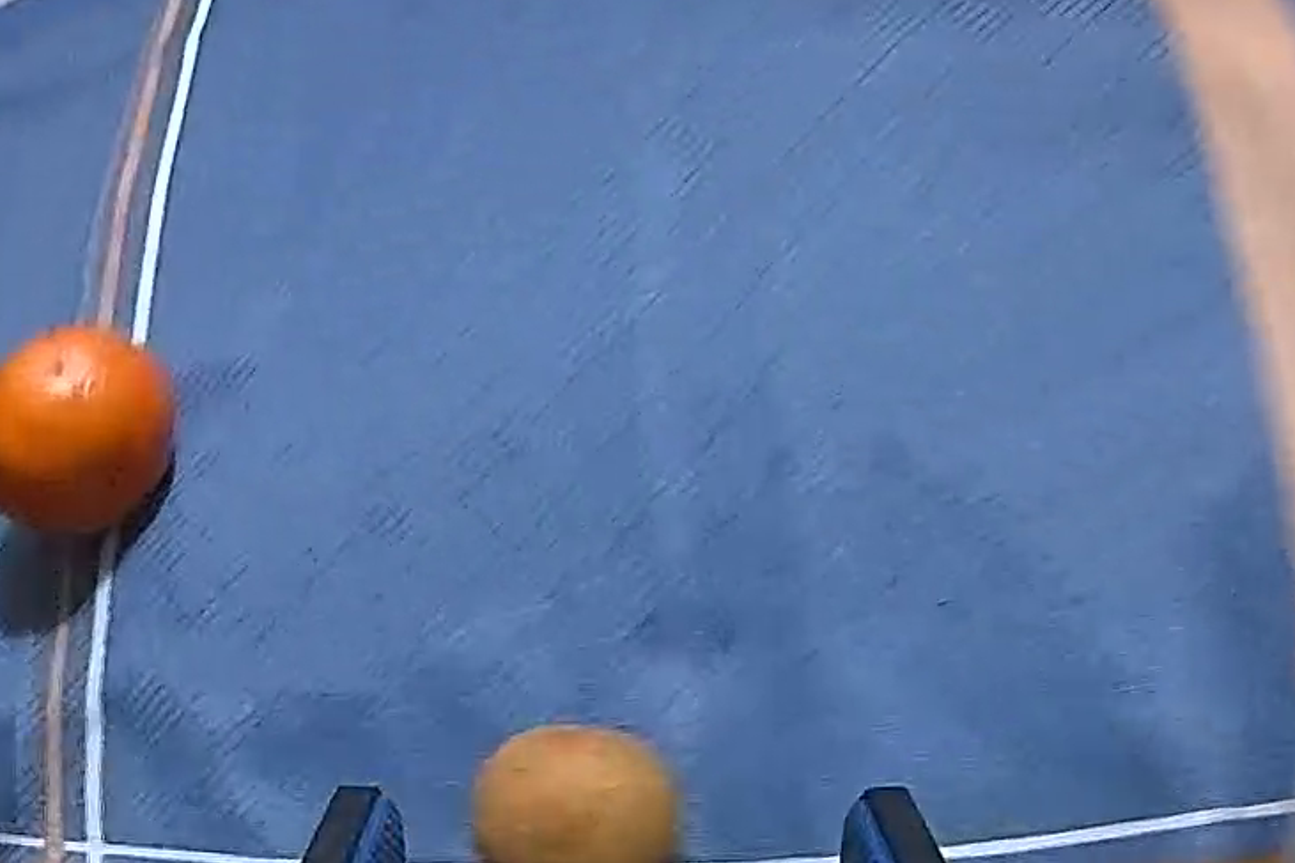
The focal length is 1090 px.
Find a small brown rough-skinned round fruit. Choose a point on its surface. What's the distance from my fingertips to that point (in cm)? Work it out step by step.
Where the fingertips would meet: pixel (623, 833), depth: about 12.9 cm
Small brown rough-skinned round fruit: pixel (573, 808), depth: about 12.8 cm
Ahead = object depth - fingertip depth = 12.8 - 12.9 = -0.1 cm
Right of the fingertips: about -0.6 cm
Down from the fingertips: about -0.3 cm
Straight-line distance = sqrt(ahead^2 + right^2 + down^2) = sqrt((-0.1)^2 + (-0.6)^2 + (-0.3)^2) = 0.7 cm
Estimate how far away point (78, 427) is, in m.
0.16
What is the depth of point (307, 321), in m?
0.18
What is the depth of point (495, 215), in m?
0.18
